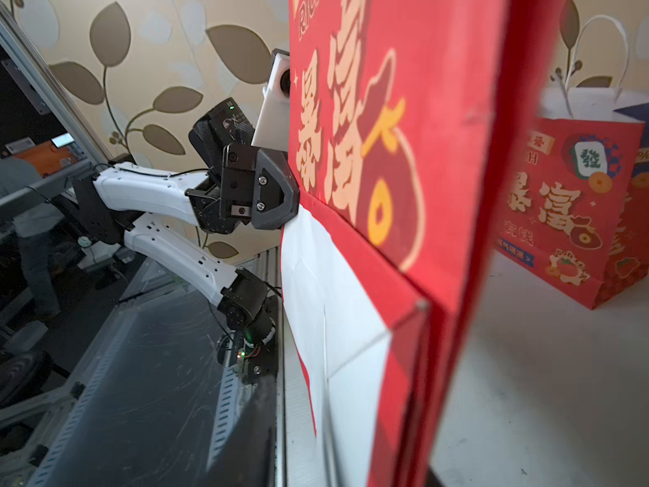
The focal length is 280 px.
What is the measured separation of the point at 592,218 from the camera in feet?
1.222

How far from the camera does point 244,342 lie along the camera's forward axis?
593 mm

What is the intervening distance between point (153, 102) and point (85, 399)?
67.2cm

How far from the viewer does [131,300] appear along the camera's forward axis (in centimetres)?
93.4

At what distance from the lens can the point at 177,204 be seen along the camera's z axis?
1.205ft

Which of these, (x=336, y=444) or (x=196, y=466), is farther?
(x=196, y=466)

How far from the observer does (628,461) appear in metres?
0.298

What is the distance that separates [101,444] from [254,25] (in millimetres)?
856

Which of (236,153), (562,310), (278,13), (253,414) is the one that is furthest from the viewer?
(278,13)

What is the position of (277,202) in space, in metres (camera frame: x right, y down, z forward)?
(-0.038, -0.031, 0.225)

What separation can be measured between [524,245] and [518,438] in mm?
288

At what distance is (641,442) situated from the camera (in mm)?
305

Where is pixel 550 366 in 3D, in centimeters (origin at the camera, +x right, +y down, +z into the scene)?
(30.7, 15.6, 38.7)

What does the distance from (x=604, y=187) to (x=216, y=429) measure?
0.657 metres

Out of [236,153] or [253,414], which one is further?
[236,153]

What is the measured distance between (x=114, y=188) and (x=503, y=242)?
0.666m

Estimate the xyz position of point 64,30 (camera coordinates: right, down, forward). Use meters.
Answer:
(-0.542, -0.413, 0.560)

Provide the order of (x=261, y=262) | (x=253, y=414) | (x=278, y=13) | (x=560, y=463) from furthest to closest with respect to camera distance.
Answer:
(x=261, y=262) > (x=278, y=13) > (x=560, y=463) > (x=253, y=414)

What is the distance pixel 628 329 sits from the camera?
15.21 inches

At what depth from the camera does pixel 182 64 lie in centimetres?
61.3

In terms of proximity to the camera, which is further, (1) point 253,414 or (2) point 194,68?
(2) point 194,68

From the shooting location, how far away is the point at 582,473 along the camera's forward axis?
11.91 inches

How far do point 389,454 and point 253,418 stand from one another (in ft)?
0.125
